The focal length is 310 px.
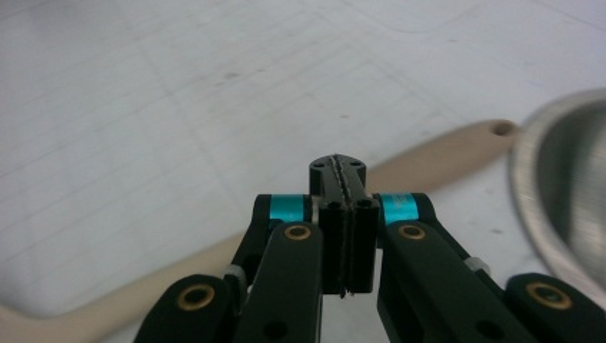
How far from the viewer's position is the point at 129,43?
0.24 meters

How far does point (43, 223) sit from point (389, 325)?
17.7 cm

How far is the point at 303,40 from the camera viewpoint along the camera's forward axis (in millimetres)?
221

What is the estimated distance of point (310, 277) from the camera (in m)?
0.06

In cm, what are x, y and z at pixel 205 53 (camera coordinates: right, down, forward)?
(-7.0, -8.5, 22.3)

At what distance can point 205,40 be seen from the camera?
0.23 metres

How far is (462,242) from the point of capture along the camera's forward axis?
0.13 m

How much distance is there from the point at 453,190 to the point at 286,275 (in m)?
0.12

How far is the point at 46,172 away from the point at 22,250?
0.05 m

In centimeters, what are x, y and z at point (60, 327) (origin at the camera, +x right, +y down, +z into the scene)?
(-10.0, 6.5, 12.8)

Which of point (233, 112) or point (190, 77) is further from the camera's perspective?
point (190, 77)

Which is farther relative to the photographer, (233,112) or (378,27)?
(378,27)

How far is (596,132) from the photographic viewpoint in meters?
0.15

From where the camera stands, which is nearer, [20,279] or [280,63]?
[20,279]

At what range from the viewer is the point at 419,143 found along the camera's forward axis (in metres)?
0.16

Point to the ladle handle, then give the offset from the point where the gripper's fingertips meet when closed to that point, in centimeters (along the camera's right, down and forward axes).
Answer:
(442, 153), offset (6.1, -1.5, 4.4)

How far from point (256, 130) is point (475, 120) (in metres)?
0.12

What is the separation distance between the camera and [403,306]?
6.2 cm
